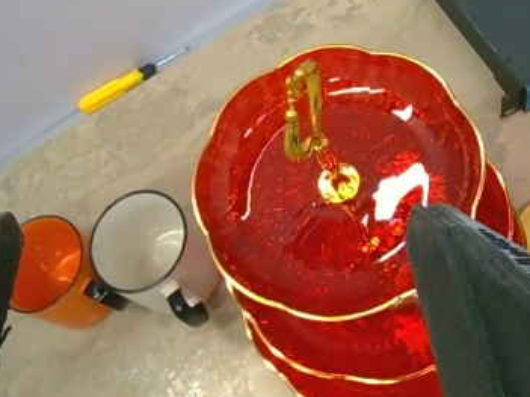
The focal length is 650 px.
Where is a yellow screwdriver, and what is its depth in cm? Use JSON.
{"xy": [109, 91], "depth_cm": 74.6}
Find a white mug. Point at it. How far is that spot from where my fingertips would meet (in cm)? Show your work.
Where the fingertips would meet: at (224, 219), depth ≈ 14.8 cm
White mug: at (148, 254), depth ≈ 58.4 cm
Ahead = object depth − fingertip depth = 58.4 − 14.8 = 43.6 cm
Right of the fingertips ≈ -9.1 cm
Down from the fingertips ≈ 10.6 cm
Distance = √(ahead² + right² + down²) = √(43.6² + (-9.1)² + 10.6²) = 45.8 cm
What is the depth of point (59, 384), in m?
0.594
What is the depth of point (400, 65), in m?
0.373
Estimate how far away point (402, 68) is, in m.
0.372
